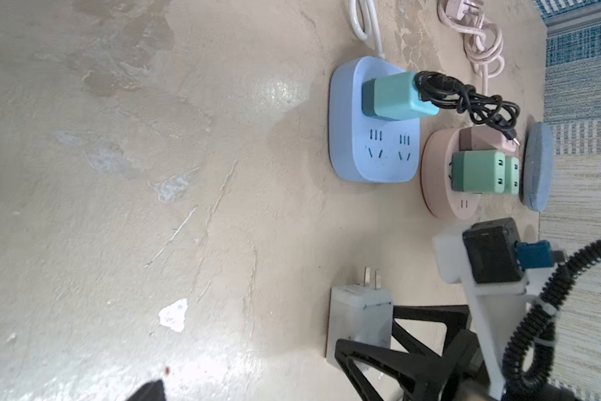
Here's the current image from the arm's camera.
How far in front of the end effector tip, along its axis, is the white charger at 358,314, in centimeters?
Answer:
Roughly 12.3cm.
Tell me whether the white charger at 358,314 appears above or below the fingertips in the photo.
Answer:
Above.
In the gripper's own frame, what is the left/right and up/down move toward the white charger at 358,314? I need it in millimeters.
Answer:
39mm to the right, then 121mm down.
